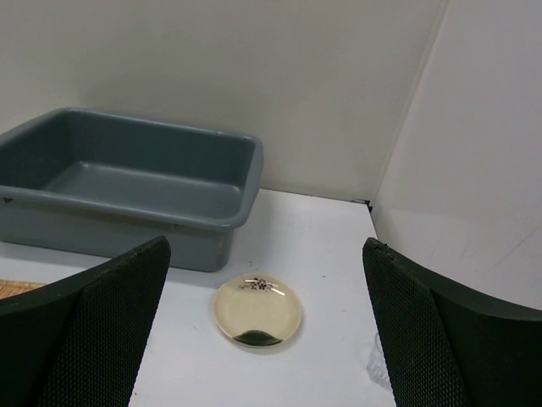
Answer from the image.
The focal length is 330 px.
Toward the dark grey bin at (95, 182), how far does the plate at (257, 309) need to go in each camera direction: left/right, up/down, forward/back? 41.0 cm to the left / 23.1 cm up / 23.5 cm forward
Does the plate at (257, 309) measure wider than 7 cm? Yes
